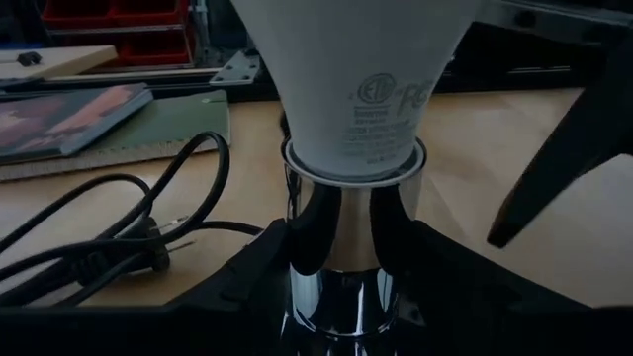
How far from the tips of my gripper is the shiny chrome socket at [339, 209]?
1.0 inches

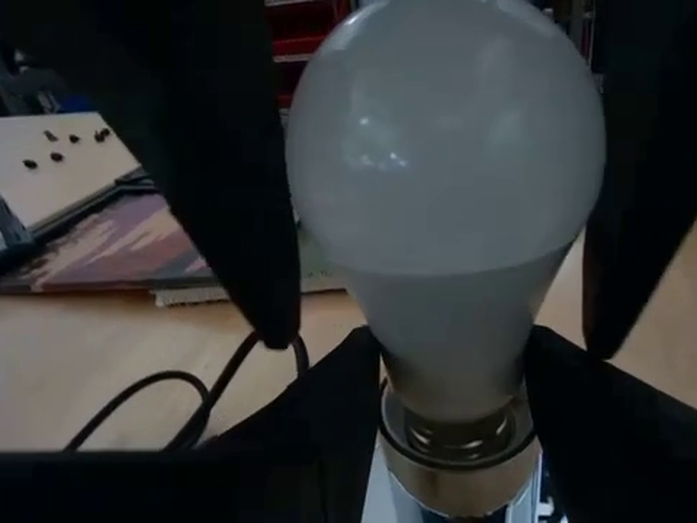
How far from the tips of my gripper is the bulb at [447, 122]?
2.4 inches

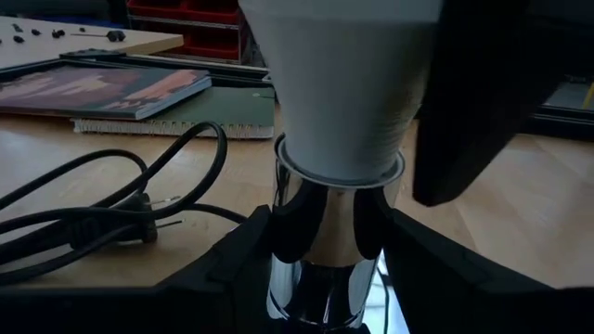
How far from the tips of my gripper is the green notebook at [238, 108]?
9.0 inches

